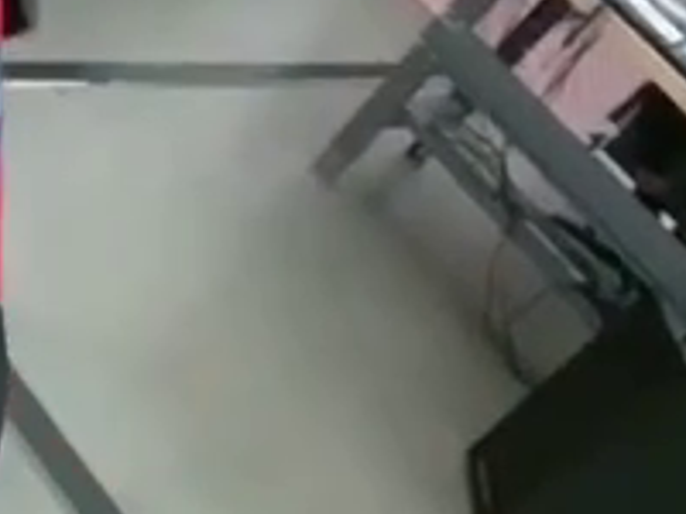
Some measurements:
- point (488, 505) depth value: 2.28 metres
- camera proximity point (475, 128) vs point (262, 505): point (262, 505)
- shallower of point (272, 169) and point (217, 392): point (217, 392)
- point (118, 56) to point (272, 169) dist: 0.47 metres
